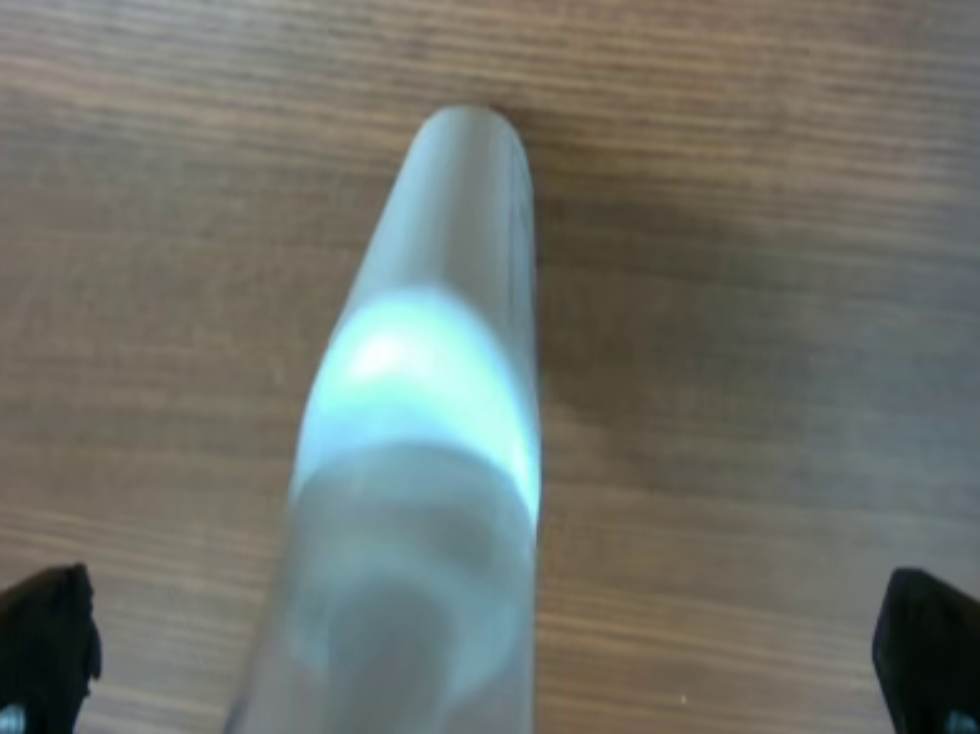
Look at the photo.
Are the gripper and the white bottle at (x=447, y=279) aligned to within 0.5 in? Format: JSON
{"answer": false}
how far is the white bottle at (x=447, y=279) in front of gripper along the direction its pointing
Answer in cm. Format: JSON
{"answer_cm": 1.9}
